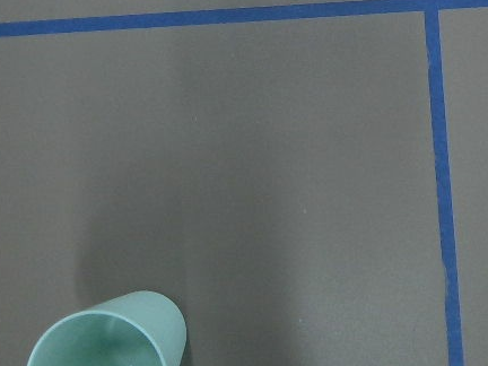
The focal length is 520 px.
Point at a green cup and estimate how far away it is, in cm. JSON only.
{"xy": [121, 346], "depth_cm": 35.7}
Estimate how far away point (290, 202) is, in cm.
36.5
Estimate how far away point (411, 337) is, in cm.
36.0
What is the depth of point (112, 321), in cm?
35.5
